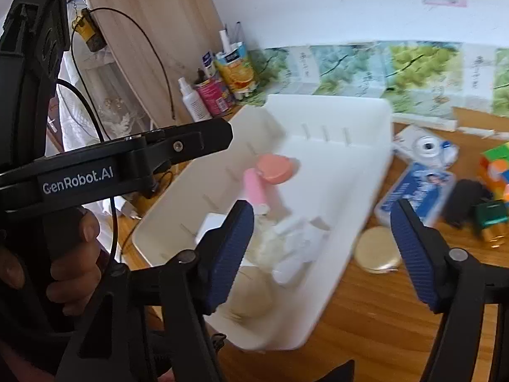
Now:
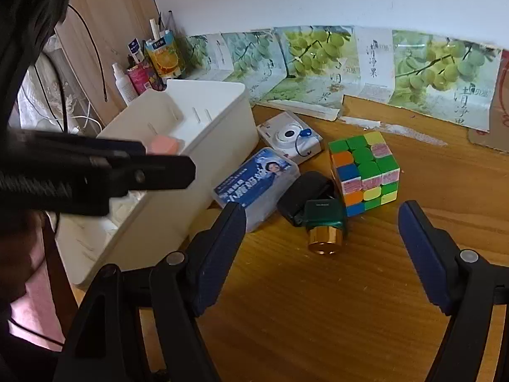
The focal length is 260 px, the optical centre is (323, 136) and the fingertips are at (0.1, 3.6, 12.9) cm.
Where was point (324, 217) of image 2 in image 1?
[495, 216]
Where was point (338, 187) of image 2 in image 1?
[492, 190]
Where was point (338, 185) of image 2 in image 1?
[493, 188]
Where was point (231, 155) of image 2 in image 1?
[380, 172]
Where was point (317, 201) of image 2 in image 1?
[486, 203]
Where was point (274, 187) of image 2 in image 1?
[442, 197]
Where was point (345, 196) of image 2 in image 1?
[505, 196]
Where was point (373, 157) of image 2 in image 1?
out of view
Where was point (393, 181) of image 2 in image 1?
out of view
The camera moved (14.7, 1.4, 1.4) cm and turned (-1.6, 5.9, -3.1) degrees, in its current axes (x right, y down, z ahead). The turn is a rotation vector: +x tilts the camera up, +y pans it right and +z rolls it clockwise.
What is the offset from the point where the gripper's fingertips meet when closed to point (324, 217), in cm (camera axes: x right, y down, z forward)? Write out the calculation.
Same point in image 1: (495, 216)
Lens distortion: too large to triangulate
Estimated depth: about 21.2 cm
Right of the camera: about 0.1 cm
Down from the camera: about 6.8 cm
From the fingertips = (right, down, depth) - fingertips = (0.1, 6.8, 21.2) - (0.1, 3.6, 12.9) = (0.0, 3.2, 8.3) cm
Between the fingers? no
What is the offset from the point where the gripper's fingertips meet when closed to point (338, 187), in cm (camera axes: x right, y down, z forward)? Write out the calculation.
Same point in image 1: (492, 190)
Lens distortion: too large to triangulate
Estimated depth: about 24.2 cm
Right of the camera = (x - centre x) * depth / focal length = (338 - 323) * 24.2 / 260 = 1.4 cm
Down from the camera = (y - centre y) * depth / focal length = (187 - 136) * 24.2 / 260 = 4.7 cm
From the fingertips = (right, down, depth) - fingertips = (1.4, 4.7, 24.2) - (0.1, 3.6, 12.9) = (1.3, 1.1, 11.3) cm
Between the fingers? no
